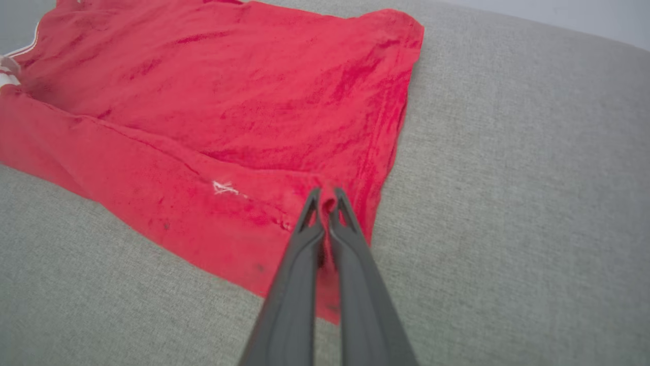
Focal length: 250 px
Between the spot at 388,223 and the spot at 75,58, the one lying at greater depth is the spot at 75,58.
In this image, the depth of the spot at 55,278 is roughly 6 in.
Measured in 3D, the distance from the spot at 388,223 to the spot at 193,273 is 5 in.
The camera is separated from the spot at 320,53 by 9 in.
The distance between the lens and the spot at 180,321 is 6 in.
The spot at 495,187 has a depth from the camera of 7 in.
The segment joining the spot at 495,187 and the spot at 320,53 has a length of 7 in.
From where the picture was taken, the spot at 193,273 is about 6 in away.
